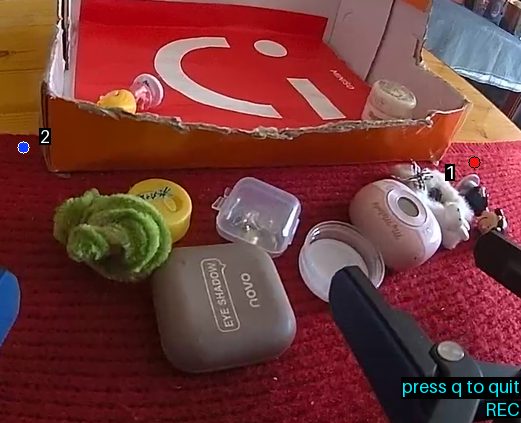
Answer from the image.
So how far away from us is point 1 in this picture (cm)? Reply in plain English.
From the viewpoint of this photo, point 1 is 30.6 cm away.

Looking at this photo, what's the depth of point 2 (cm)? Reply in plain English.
Measured from the camera, point 2 is 17.6 cm away.

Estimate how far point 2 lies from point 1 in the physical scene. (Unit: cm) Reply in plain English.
A straight line from point 1 to point 2 would be 34.5 cm long.

